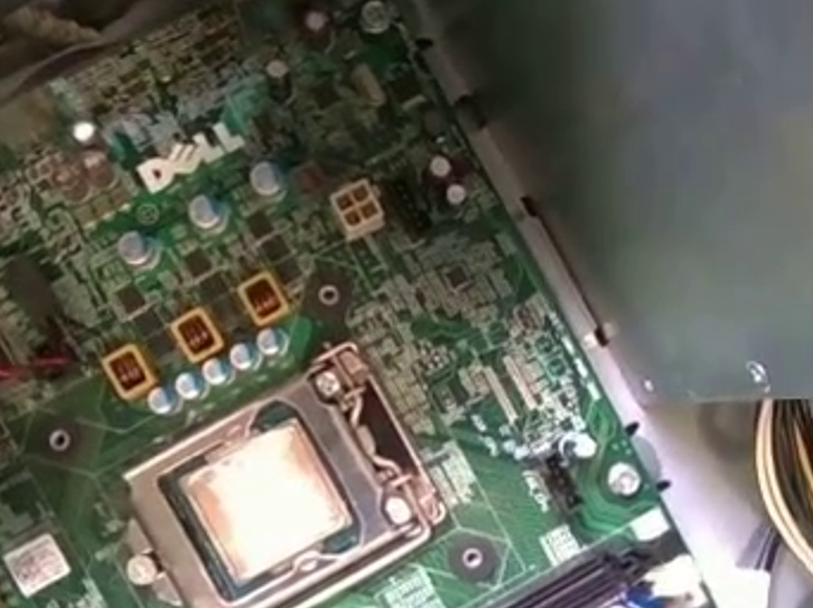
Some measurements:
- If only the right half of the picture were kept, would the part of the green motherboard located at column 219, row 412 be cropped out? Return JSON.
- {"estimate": "yes"}
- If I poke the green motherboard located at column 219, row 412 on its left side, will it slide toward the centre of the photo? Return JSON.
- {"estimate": "yes"}
